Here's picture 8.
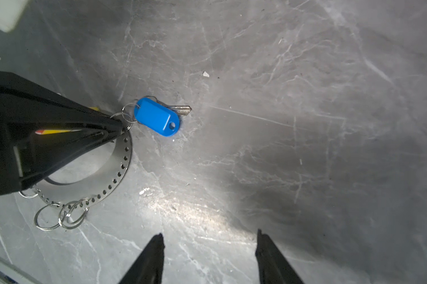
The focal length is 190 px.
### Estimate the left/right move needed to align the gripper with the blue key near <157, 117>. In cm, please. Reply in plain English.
With respect to the gripper tips, the lateral displacement of the blue key near <157, 117> is 4.3 cm left.

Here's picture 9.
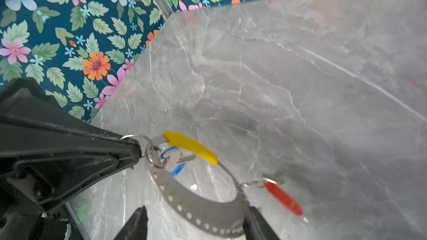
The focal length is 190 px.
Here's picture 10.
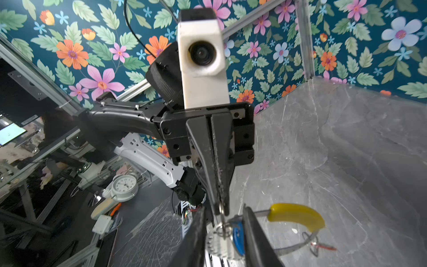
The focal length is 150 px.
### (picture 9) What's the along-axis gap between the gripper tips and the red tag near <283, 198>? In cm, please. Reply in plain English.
The along-axis distance from the fingertips to the red tag near <283, 198> works out to 12.1 cm.

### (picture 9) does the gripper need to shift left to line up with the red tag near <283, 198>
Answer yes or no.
no

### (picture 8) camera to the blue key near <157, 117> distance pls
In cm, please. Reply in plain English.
The blue key near <157, 117> appears at a camera distance of 16.6 cm.

